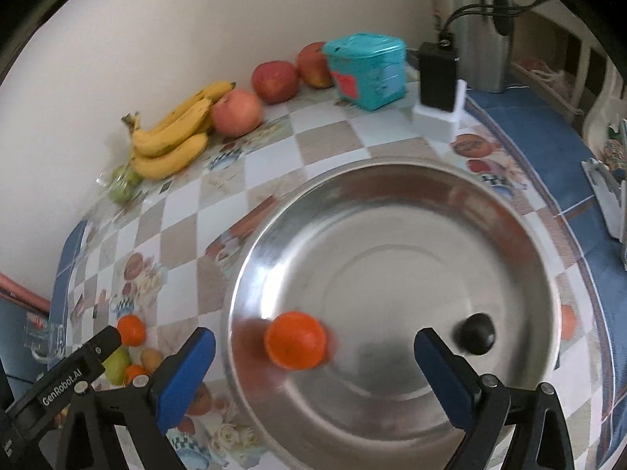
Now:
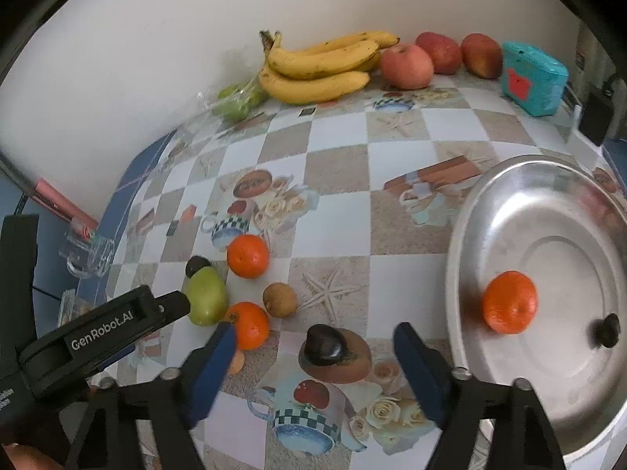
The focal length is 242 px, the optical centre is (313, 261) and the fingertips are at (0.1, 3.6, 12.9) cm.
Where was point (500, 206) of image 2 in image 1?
[293, 241]
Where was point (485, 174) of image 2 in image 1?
[267, 218]
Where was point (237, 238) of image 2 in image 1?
[121, 319]
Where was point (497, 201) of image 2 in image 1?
[285, 239]
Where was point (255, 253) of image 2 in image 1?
[132, 328]
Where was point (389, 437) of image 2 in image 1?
[239, 455]
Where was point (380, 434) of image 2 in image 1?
[232, 452]
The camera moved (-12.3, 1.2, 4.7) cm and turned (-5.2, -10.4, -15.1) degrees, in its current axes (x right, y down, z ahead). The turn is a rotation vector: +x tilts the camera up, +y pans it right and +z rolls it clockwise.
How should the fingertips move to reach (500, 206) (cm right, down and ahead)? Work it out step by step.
In image 1: (293, 241)
Lens distortion: too large to triangulate
Depth ~ 14.4 cm
Right of the camera ~ 14.8 cm
Down from the camera ~ -4.4 cm
From the fingertips = (right, down, depth) - fingertips = (14.8, -4.4, 14.4) - (0.1, 3.6, 12.9) = (14.7, -8.0, 1.5) cm
Between the fingers? no
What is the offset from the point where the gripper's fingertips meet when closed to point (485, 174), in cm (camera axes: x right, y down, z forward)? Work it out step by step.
In image 1: (267, 218)
Lens distortion: too large to triangulate
Depth ~ 13.7 cm
Right of the camera ~ 12.8 cm
Down from the camera ~ -6.5 cm
From the fingertips = (right, down, depth) - fingertips = (12.8, -6.5, 13.7) - (0.1, 3.6, 12.9) = (12.7, -10.1, 0.8) cm
Between the fingers? no
